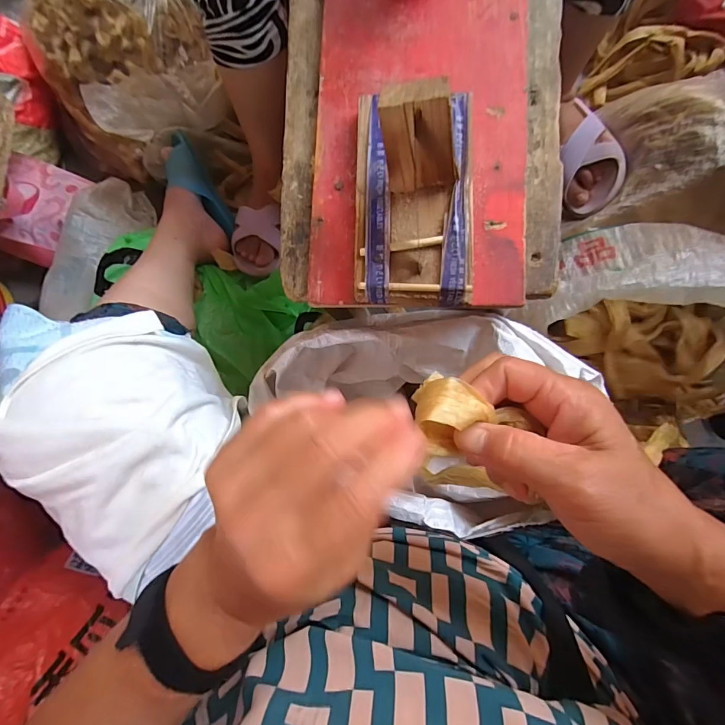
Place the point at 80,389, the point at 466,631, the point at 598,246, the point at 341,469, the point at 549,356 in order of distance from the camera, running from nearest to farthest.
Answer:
the point at 341,469
the point at 466,631
the point at 80,389
the point at 549,356
the point at 598,246

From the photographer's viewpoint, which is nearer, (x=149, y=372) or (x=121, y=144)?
(x=149, y=372)

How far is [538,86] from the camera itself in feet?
1.083

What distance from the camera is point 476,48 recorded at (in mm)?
328

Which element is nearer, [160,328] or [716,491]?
[716,491]

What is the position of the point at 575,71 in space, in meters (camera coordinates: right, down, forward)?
(0.291, -0.397, 0.555)

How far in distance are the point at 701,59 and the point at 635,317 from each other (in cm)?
47.2

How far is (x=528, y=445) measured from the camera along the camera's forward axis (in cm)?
18.8

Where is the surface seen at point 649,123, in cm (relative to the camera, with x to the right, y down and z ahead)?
(38.9, -32.4, 55.2)

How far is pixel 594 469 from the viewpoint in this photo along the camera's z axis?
175 millimetres

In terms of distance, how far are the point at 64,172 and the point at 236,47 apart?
471 millimetres

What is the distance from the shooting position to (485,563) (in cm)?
32.4

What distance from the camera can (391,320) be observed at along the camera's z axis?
1.564 feet

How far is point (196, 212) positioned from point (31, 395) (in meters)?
0.414

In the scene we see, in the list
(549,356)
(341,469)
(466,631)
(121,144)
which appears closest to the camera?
(341,469)

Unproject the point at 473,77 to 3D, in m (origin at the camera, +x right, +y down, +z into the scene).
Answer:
(0.089, -0.229, 0.326)

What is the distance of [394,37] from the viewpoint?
0.339 m

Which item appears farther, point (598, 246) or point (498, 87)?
point (598, 246)

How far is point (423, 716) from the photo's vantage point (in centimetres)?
22.9

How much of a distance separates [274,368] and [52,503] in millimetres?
226

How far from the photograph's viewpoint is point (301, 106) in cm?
35.7

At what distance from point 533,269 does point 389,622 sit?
281 mm

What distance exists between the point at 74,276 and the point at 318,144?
1.966 ft
